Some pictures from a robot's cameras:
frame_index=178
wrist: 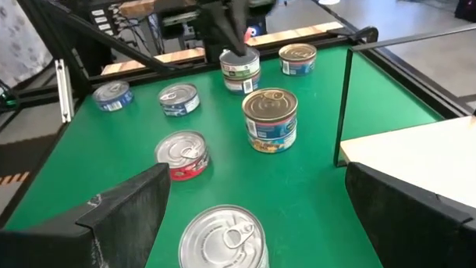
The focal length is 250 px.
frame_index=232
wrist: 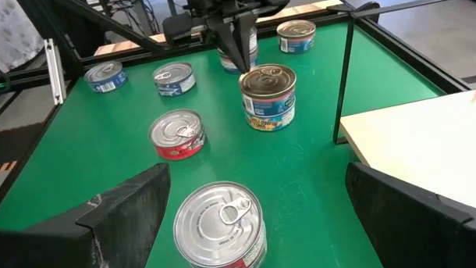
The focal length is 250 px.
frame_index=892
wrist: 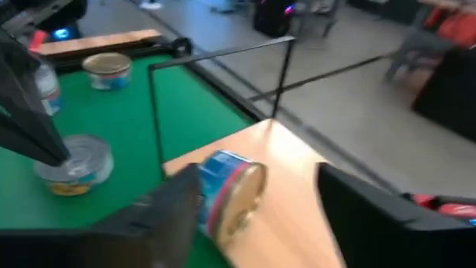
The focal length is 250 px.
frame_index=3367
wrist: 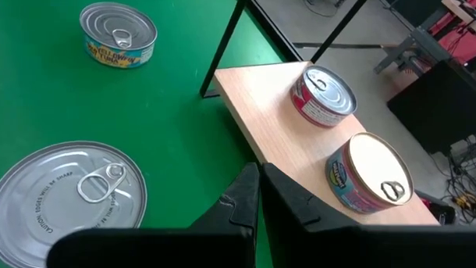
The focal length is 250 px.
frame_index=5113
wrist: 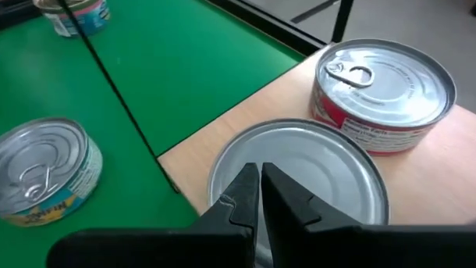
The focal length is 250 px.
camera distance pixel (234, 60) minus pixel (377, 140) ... 6.3 inches
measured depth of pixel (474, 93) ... 53.1 inches
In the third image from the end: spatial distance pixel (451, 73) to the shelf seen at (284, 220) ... 93.2 inches
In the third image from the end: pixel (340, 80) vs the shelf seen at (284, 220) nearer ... The shelf seen at (284, 220)
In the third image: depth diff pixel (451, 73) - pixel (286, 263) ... 66.4 inches
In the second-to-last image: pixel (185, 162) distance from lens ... 11.0 inches
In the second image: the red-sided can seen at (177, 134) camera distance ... 15.2 inches
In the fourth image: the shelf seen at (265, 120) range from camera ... 11.8 inches
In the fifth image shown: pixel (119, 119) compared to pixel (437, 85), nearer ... Pixel (437, 85)
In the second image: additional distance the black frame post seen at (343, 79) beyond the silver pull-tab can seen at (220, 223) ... 2.0 inches
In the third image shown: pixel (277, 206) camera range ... 11.4 inches
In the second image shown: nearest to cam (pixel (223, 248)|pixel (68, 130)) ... Pixel (223, 248)
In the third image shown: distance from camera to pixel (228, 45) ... 109.4 inches
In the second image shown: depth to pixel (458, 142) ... 10.9 inches
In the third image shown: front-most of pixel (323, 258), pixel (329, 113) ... Pixel (323, 258)
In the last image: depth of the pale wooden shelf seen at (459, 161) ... 6.3 inches
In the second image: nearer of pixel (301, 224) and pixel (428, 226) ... Pixel (428, 226)
